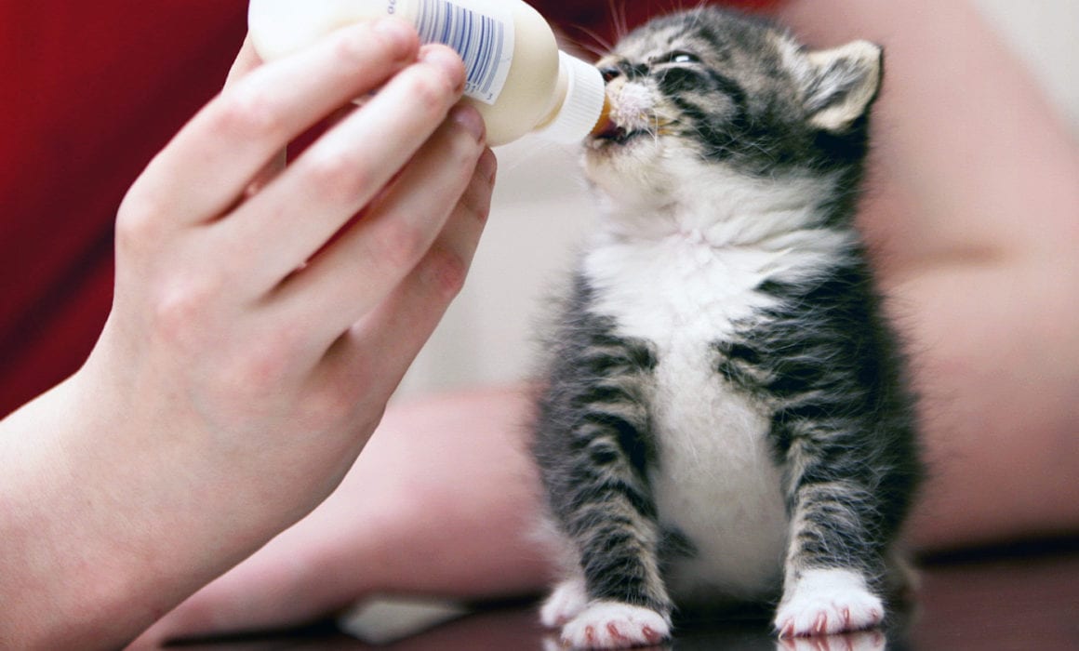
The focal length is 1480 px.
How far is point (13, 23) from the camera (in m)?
0.508
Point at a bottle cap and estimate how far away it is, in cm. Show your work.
Position in the image: (577, 101)
Endpoints: (566, 142), (587, 62)
Apparent size = √((587 − 566)² + (142 − 62)²) = 83 px
Physical size ≈ 2.2 cm
Depth = focal length × physical size / apparent size = 1480 × 2.2 / 83 = 39.2 cm
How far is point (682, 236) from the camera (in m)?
0.447
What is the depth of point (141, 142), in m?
0.539
